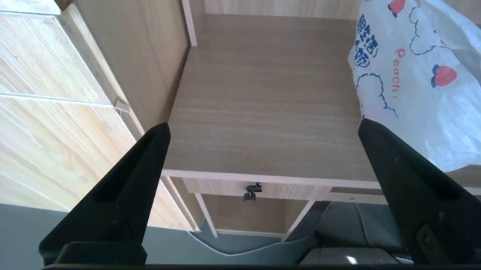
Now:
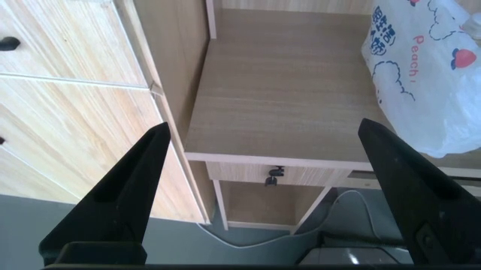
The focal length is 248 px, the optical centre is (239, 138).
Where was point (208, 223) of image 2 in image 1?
[198, 230]
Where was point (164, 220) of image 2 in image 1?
[152, 228]
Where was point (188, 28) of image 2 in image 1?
[162, 38]
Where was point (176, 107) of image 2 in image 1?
[149, 121]
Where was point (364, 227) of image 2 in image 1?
[357, 235]
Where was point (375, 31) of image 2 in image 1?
[359, 41]
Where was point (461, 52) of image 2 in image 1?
[441, 69]
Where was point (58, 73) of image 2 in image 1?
[15, 88]
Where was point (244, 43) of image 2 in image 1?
[226, 50]
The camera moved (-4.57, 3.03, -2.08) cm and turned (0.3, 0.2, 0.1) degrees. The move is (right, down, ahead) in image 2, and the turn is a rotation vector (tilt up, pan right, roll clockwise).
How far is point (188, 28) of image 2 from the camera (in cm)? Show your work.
Same point in image 1: (162, 38)
Lens distortion: small
With the camera's turn undone = (162, 38) rotated by (-0.3, -0.2, -0.1) degrees = (161, 40)
Shift in x = 161 - 188 = -27 px
Pixels from centre = 161 - 239 = -78 px
Depth = (focal length * move right - pixels from centre * move ahead) / shift = (248 * (-4.57) - (-78) * (-2.08)) / (-27) = (-1133.36 - 162.24) / (-27) = -1295.6 / (-27) = 48.0 cm
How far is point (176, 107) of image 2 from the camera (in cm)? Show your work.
Same point in image 1: (149, 121)
Lens distortion: small
With the camera's turn undone = (149, 121) rotated by (-0.3, -0.2, -0.1) degrees = (148, 122)
Shift in x = 148 - 176 = -28 px
Pixels from centre = 148 - 239 = -91 px
Depth = (focal length * move right - pixels from centre * move ahead) / shift = (248 * (-4.57) - (-91) * (-2.08)) / (-28) = (-1133.36 - 189.28) / (-28) = -1322.64 / (-28) = 47.2 cm
